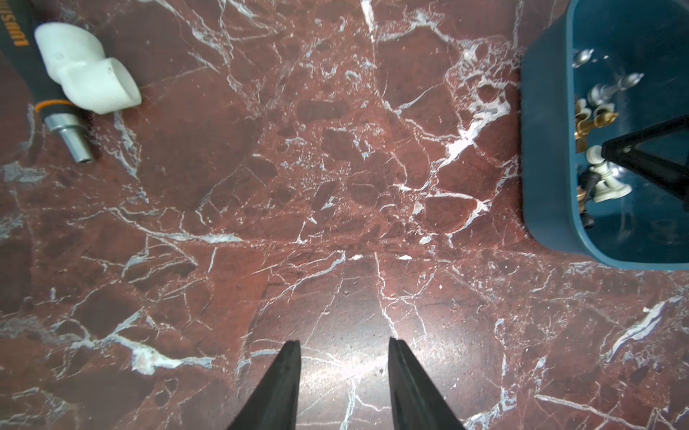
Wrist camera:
Query: Looking at the wrist camera feed, what's the up/down separation between the white plastic pipe elbow located at (99, 85) and the gripper's pointing line?
Result: 0.087 m up
Query: does the tool need to go right to center on the white pawn located at (611, 189)
Result: yes
Query: What's the camera depth reading for the white pawn located at (611, 189)?
Result: 0.271 m
Query: remaining fingertip advance to the white plastic pipe elbow located at (99, 85)?
Result: 0.149 m
Query: Left or right: which way must the jaws travel to line up with the white plastic pipe elbow located at (99, 85)?
Result: left
